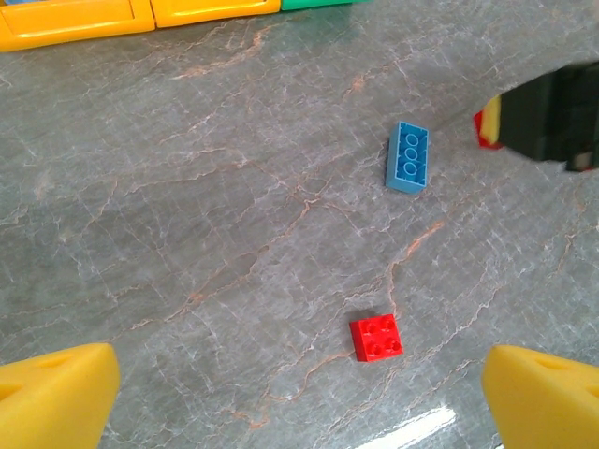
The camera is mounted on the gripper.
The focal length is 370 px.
Input: For alignment with the blue lego seen at 408,144, would you move the gripper left or right?
Output: right
Input: Approach-axis distance from fingertips to the blue lego seen at 408,144, please. Use cm.
Output: 28.0
